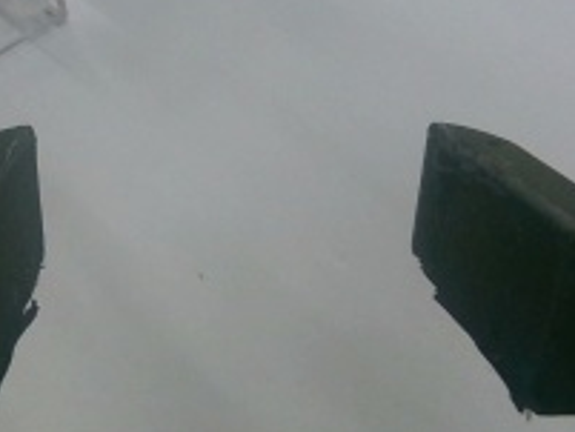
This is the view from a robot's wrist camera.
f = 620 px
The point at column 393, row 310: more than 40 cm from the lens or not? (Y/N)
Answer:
N.
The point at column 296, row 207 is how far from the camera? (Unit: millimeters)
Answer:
Its depth is about 218 mm.
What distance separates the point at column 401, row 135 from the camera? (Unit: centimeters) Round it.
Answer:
I'd estimate 24 cm.
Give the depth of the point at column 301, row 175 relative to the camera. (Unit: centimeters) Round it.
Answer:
I'd estimate 23 cm.
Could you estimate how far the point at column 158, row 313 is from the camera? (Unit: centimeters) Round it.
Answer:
Its depth is about 19 cm.
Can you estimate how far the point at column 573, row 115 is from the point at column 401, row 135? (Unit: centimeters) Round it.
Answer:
Somewhere around 7 cm.
